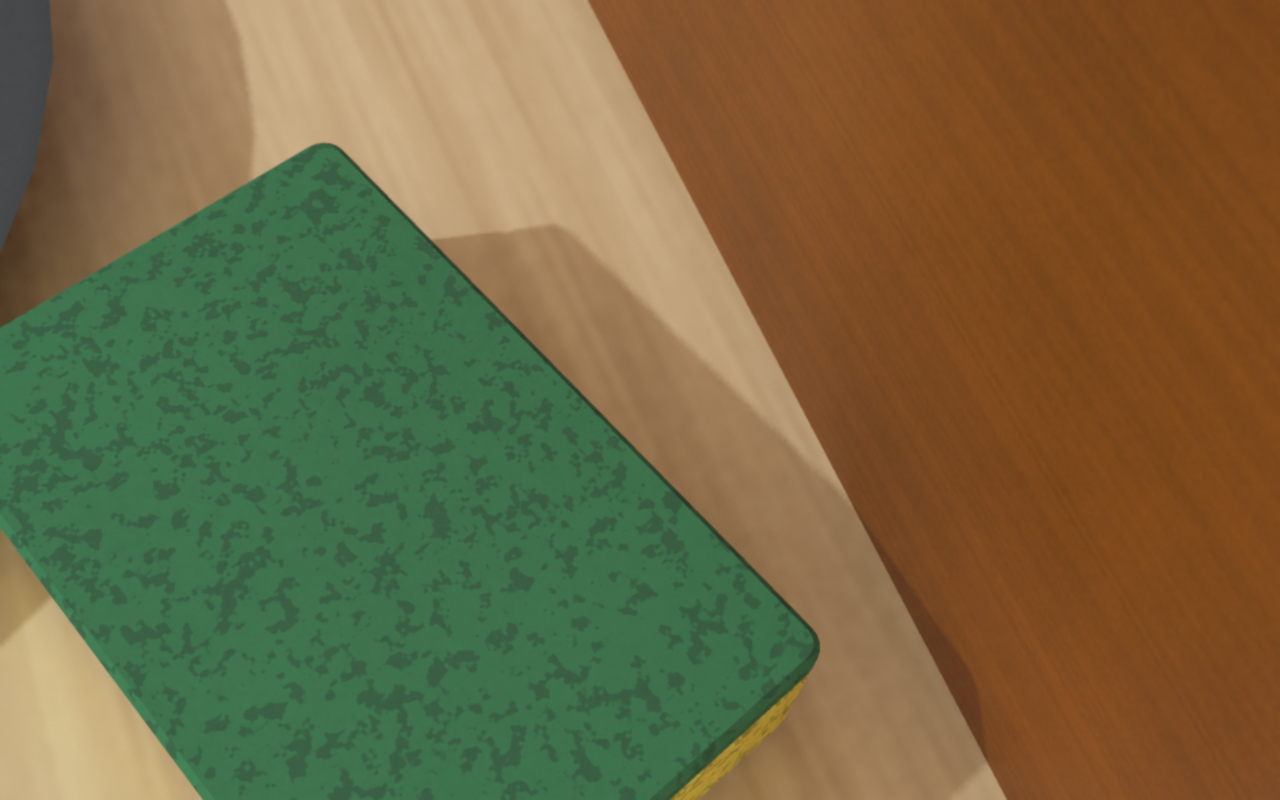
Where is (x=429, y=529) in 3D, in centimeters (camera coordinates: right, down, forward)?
(-2.6, 1.6, 17.5)

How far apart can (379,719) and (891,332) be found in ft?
0.263

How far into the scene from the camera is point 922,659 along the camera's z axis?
20.1 cm

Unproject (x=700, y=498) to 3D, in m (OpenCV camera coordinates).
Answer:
(0.009, 0.015, 0.211)

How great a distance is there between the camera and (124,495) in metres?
0.174

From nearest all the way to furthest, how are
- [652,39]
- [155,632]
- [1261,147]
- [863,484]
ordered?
[1261,147] → [155,632] → [863,484] → [652,39]

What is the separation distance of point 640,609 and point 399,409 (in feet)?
0.136

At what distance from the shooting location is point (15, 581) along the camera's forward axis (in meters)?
0.197

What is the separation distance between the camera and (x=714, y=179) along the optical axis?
0.226 meters

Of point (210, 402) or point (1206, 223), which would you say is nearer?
point (1206, 223)

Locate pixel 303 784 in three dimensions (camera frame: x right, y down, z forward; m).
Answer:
(-0.038, 0.044, 0.158)

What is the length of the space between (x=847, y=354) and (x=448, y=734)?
0.252 feet

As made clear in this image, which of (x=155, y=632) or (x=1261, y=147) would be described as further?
(x=155, y=632)

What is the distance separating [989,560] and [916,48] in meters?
0.064

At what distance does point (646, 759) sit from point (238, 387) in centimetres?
7.2

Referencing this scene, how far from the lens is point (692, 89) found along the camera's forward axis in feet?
0.731

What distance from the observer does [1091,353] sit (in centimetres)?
14.0

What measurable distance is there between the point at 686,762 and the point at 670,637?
0.015m

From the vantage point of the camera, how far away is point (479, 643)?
6.62 inches

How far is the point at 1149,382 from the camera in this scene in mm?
132

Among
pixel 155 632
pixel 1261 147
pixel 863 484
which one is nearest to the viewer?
pixel 1261 147

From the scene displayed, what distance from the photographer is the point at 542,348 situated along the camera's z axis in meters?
0.222
